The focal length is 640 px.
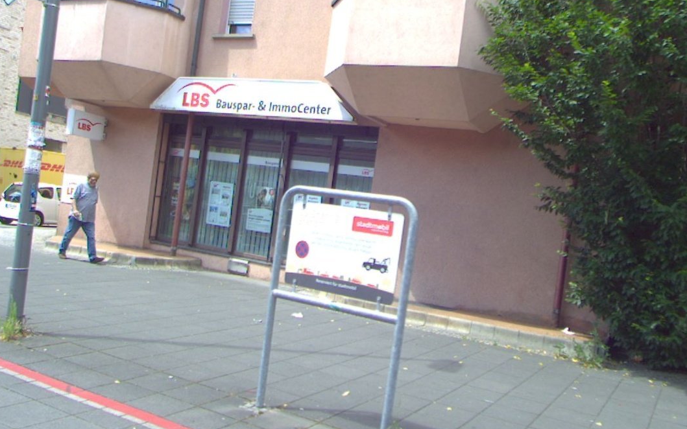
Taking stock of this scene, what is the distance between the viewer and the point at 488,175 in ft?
32.9

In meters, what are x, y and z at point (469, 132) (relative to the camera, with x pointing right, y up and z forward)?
(2.00, 1.24, 10.24)

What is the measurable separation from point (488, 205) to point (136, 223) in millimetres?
7443

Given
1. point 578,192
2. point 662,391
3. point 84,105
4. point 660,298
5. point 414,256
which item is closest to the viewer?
point 414,256

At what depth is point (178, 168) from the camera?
13832 millimetres

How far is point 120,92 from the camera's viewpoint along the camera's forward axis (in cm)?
1235

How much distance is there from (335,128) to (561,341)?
5.27 metres

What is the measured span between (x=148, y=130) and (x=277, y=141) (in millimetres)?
3090

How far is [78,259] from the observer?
12063 millimetres

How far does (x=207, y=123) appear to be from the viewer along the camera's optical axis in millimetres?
12820

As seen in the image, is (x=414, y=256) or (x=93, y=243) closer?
(x=414, y=256)

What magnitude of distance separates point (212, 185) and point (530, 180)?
21.0 feet

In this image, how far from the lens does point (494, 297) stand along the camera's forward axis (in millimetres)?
9876

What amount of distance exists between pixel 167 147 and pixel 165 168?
0.42 m

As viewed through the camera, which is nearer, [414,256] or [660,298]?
[414,256]

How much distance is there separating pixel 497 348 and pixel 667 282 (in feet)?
6.93

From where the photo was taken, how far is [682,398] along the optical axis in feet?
21.5

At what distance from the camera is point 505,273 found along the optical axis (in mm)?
9810

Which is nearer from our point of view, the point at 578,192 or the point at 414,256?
the point at 414,256

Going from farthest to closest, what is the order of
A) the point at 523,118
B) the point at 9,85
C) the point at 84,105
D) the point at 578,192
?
1. the point at 9,85
2. the point at 84,105
3. the point at 523,118
4. the point at 578,192

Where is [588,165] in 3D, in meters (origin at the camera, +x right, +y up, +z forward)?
(3.16, 0.61, 8.36)

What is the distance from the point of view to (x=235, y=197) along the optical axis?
12.6 meters

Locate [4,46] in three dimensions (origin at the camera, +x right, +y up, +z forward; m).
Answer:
(-15.10, 7.19, 28.68)
